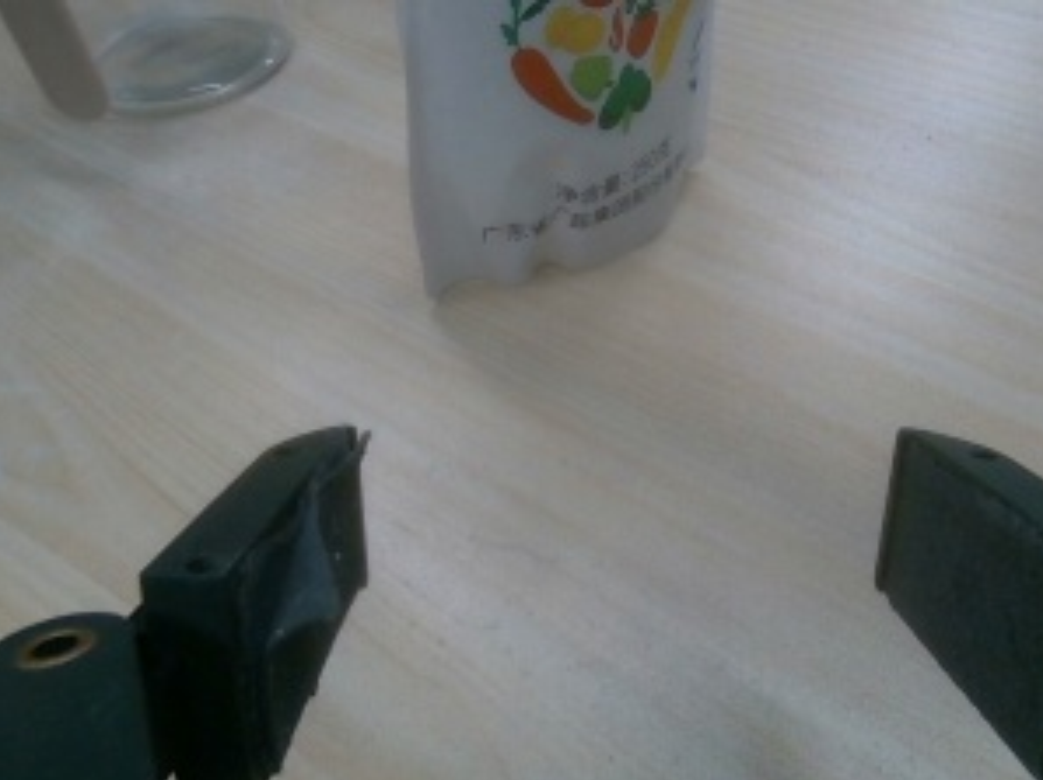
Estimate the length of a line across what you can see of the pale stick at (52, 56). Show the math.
Actual size ≈ 1.8 cm
Opposite edges: (30, 68), (83, 41)
Size in pixels = √((83 − 30)² + (68 − 41)²) = 59 px
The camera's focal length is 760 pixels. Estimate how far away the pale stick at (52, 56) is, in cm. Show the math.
Distance from the camera = focal length × actual size / size in pixels = 760 × 1.8 / 59 = 23.2 cm
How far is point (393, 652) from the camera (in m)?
0.14
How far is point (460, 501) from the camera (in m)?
0.16
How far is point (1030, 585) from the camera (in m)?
0.07
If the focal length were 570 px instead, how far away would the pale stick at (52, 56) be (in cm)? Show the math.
Distance from the camera = focal length × actual size / size in pixels = 570 × 1.8 / 59 = 17.4 cm
